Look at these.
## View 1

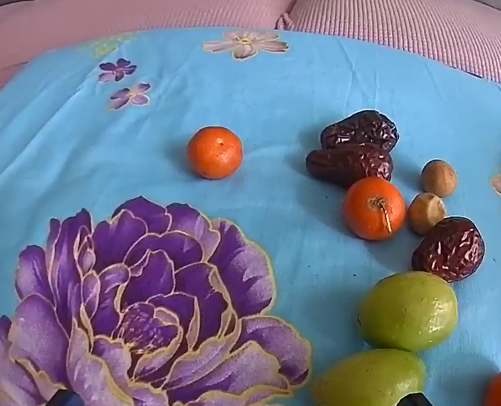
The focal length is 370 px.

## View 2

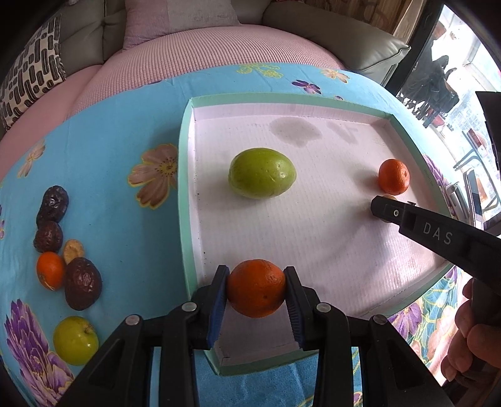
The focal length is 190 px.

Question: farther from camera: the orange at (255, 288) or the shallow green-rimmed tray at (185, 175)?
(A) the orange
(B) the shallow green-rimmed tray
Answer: B

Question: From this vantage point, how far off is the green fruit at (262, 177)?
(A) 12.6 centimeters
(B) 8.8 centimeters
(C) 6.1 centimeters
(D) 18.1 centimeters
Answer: A

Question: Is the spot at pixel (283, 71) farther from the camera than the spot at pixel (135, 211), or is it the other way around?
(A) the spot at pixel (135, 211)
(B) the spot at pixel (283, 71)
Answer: B

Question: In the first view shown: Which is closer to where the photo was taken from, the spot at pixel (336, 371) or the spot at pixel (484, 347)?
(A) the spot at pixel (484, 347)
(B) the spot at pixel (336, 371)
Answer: B

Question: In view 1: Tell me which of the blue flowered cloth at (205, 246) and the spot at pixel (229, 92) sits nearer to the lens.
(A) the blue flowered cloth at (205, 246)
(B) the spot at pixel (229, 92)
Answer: A

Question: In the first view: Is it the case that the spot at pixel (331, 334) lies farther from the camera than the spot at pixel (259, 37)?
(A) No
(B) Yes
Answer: A

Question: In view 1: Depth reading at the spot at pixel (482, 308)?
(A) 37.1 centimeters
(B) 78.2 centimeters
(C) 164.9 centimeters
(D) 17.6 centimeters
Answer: D

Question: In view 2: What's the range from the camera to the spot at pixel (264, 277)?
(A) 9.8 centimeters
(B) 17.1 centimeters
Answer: A

